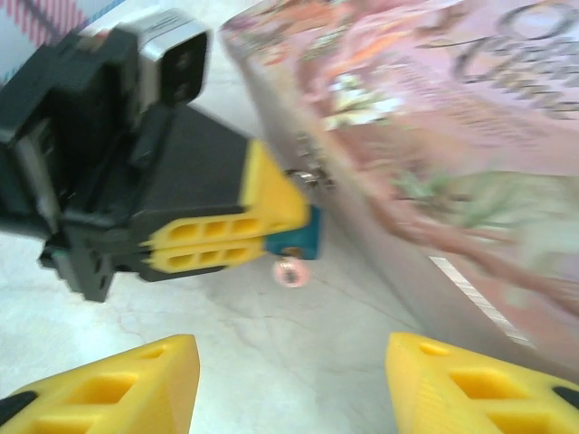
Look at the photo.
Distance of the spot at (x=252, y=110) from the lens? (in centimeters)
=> 30.6 cm
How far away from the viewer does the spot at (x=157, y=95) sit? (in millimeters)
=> 177 mm
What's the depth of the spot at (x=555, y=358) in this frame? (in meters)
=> 0.088 m
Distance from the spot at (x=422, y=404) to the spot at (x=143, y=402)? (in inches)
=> 2.1 in
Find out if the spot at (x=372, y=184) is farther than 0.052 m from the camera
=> yep
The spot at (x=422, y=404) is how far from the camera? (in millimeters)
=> 69 mm
